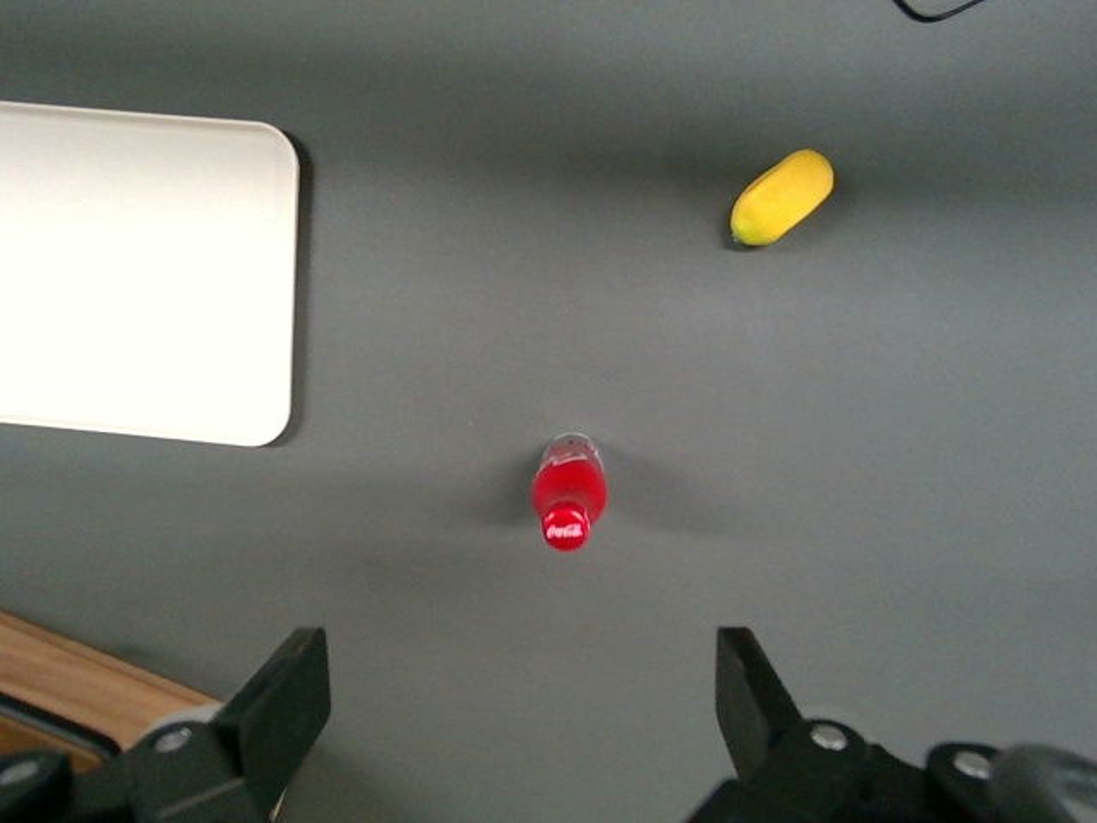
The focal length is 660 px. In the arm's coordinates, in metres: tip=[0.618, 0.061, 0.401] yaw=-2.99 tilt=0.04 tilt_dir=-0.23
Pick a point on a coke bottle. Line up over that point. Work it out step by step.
Coke bottle: pixel (569, 494)
Going straight down, the gripper lands at: (564, 419)
Offset right in the picture ≈ 0.008 m
Offset up in the picture ≈ -0.023 m
Picture right, in the arm's axes = (cos(yaw), sin(yaw)) = (cos(-2.99), sin(-2.99)) = (-0.989, -0.151)
Picture up, in the arm's axes = (-sin(yaw), cos(yaw)) = (0.151, -0.989)
Move = offset right × picture right + offset up × picture up = 0.008 × (-0.989, -0.151) + (-0.023) × (0.151, -0.989) = (-0.011, 0.022) m
New position = tip + move = (0.618, 0.061) + (-0.011, 0.022) = (0.607, 0.083) m
Distance to move = √((-0.011)² + 0.022²) = 0.025 m
Lined up already (within 0.02 m)? 0.025 ≥ 0.02, so no
